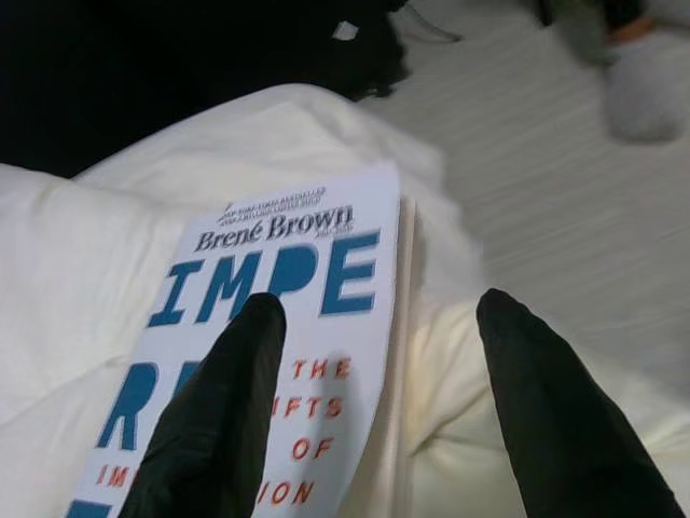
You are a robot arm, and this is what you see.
Question: how much further back is the surface at (88, 308) compared to the paperback book seen at (309, 337)
(a) 3.0 inches (b) 6.6 inches (c) 1.4 inches
Answer: (a)

Question: When you look at this photo, can you tell me which of the two, the surface at (576, 397) or the surface at (606, 127), is positioned farther away from the camera that took it?
(a) the surface at (606, 127) (b) the surface at (576, 397)
Answer: (a)

Question: Say how far the surface at (565, 447) is from the paperback book seen at (309, 337).
(a) 17.3 inches (b) 8.5 inches (c) 2.1 inches (d) 4.2 inches
Answer: (d)

Question: Please tell me the depth of the surface at (366, 501) as seen from the camera.
(a) 2.4 inches (b) 5.0 inches
Answer: (b)

